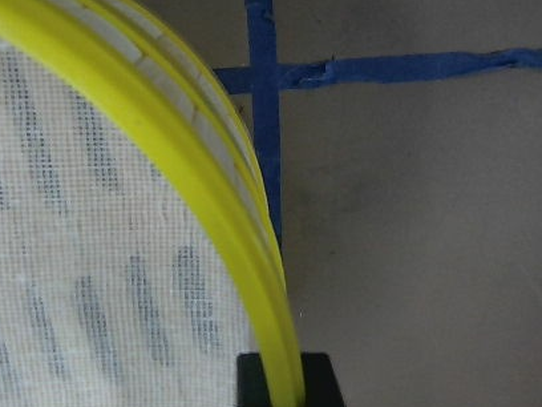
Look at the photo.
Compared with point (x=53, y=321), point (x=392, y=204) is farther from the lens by 8.5 cm.
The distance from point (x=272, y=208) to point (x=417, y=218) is 5.8 cm.
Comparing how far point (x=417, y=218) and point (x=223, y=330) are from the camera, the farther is point (x=417, y=218).
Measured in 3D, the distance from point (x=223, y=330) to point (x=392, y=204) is 10.9 cm.
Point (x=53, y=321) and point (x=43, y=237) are 2.4 cm apart.
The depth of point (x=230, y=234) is 11.9 cm.
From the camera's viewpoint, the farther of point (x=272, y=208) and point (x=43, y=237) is point (x=272, y=208).
